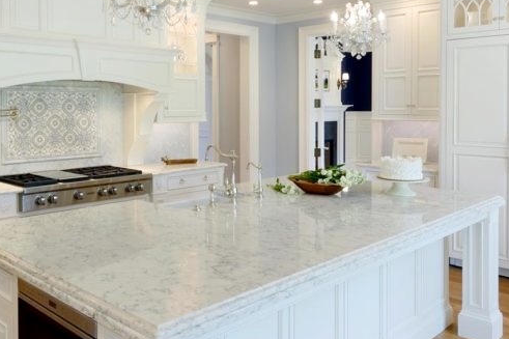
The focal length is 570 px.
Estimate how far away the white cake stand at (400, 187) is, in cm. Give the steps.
Endpoints: (377, 178), (428, 179)
Actual size ≈ 29.2 cm
Size in pixels = √((428 − 377)² + (179 − 178)²) = 51 px
Distance = focal length × actual size / size in pixels = 570 × 29.2 / 51 = 326.4 cm
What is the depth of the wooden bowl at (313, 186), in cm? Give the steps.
Endpoints: (289, 180), (343, 188)
Actual size ≈ 31.4 cm
Size in pixels = √((343 − 289)² + (188 − 180)²) = 55 px
Distance = focal length × actual size / size in pixels = 570 × 31.4 / 55 = 325.4 cm
